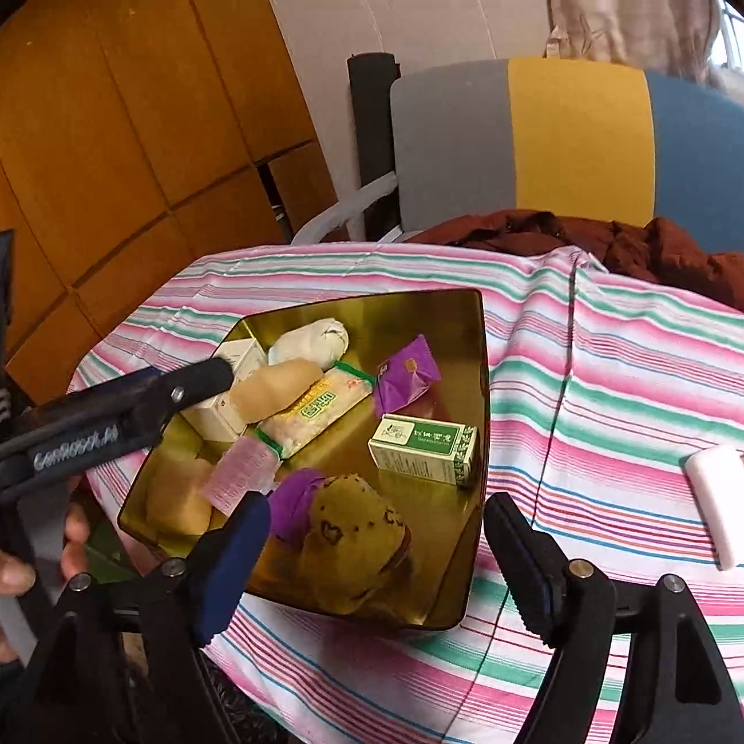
Which lateral direction should the brown garment at 661,254 be displaced in so that it is horizontally centred in the frame, the camera remaining stationary?
left
Where is the brown garment at 661,254 vertically in the frame compared to the small green-and-cream box at 423,448, up or down?
up
Okay, so there's the small green-and-cream box at 423,448. Is the brown garment at 661,254 closer to the camera than that, or farther?
farther
Toward the brown garment at 661,254: does the snack packet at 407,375 go closer to the camera or farther from the camera?
farther
To get to the snack packet in this view, which way must the brown garment at 661,254 slide, left or right?
left
